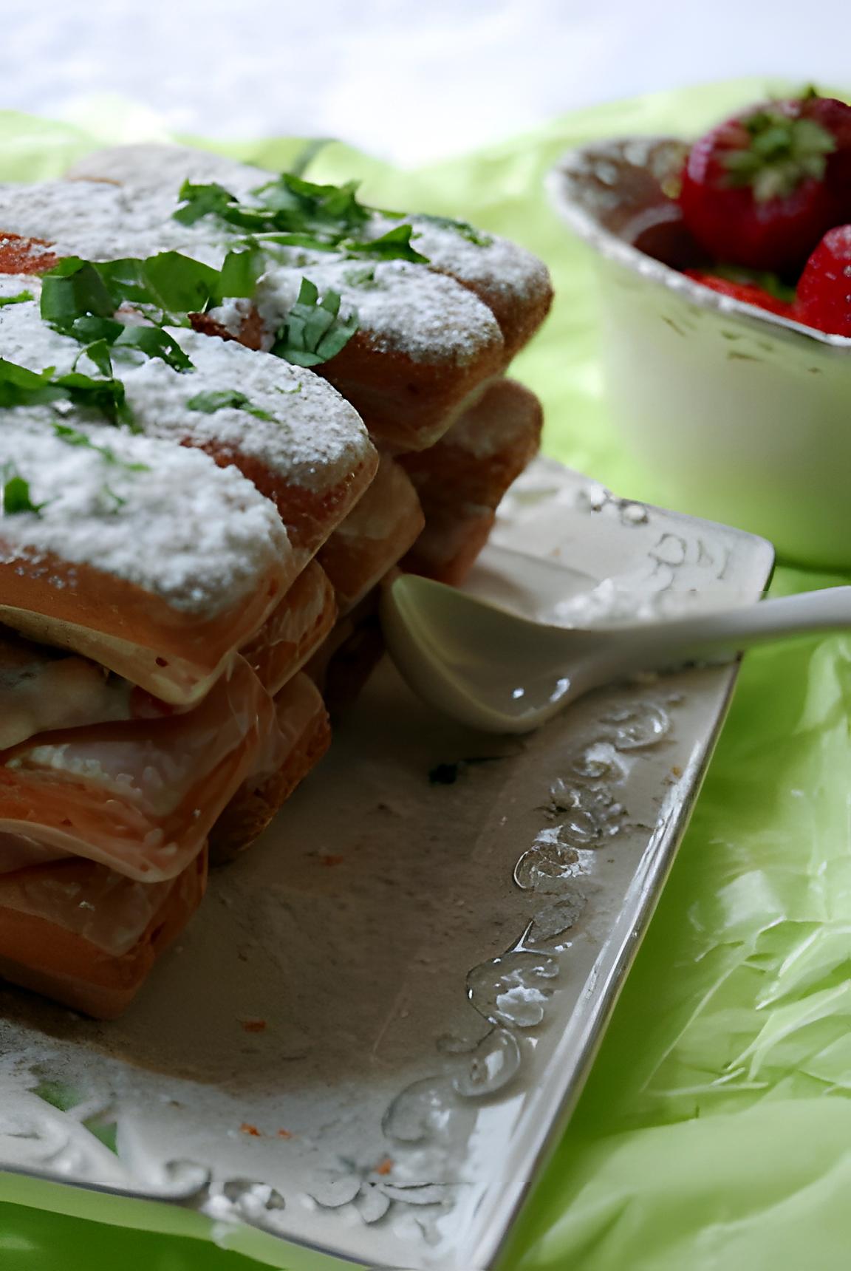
1. Let me know the depth of the red strawberry seen at (743, 291). No need to be exact.
449 mm
